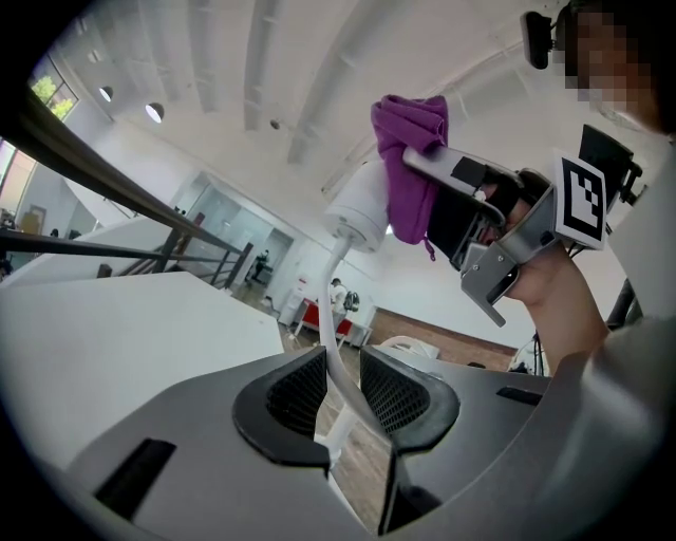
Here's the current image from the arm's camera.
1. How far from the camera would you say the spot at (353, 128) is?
Around 2.31m.
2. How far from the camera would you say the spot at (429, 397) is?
Around 0.05m.
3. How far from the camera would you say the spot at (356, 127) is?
Around 2.27m.
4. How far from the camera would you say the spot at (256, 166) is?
Around 3.54m.
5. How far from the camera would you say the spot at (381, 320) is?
Around 4.49m.
